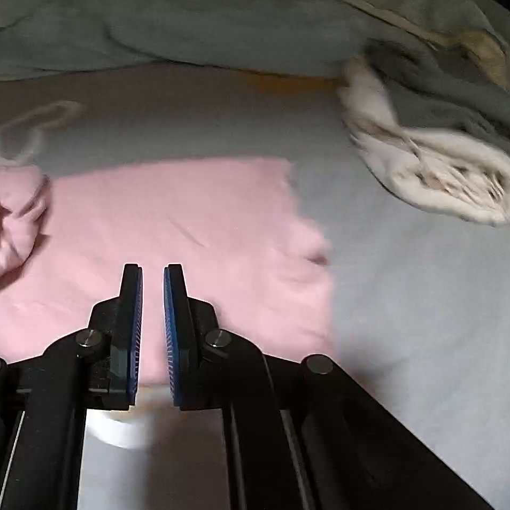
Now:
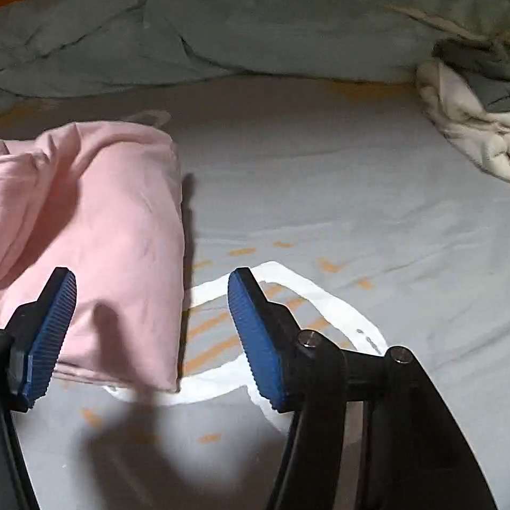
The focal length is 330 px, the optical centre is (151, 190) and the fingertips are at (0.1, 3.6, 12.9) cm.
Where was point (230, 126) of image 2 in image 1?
[130, 121]
